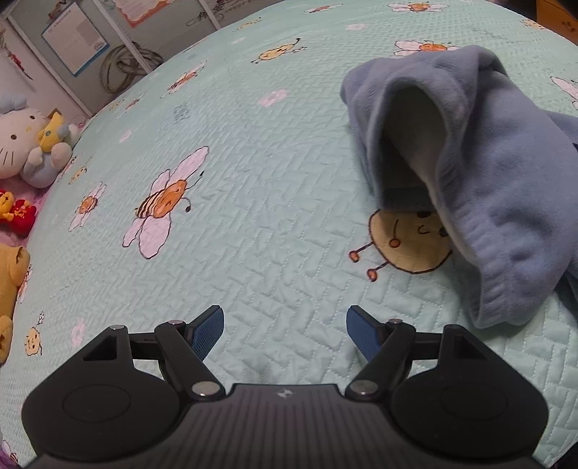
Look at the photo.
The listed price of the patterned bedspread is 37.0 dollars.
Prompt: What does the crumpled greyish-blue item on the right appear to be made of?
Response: Soft fabric.

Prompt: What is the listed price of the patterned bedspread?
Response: The listed price of the patterned bedspread is 37.0 dollars.

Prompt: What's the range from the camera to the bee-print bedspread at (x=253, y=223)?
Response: 27.8 cm

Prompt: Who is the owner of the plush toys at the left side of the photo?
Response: The photo cannot show that.

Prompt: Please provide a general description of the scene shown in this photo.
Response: The photo shows a pale green cloth surface, resembling a bedspread, decorated with a floral print. A crumpled greyish-blue piece of fabric lies on the right, and several plush toys are visible along the left edge. The dark fingers of a gripper extend into view from the bottom.

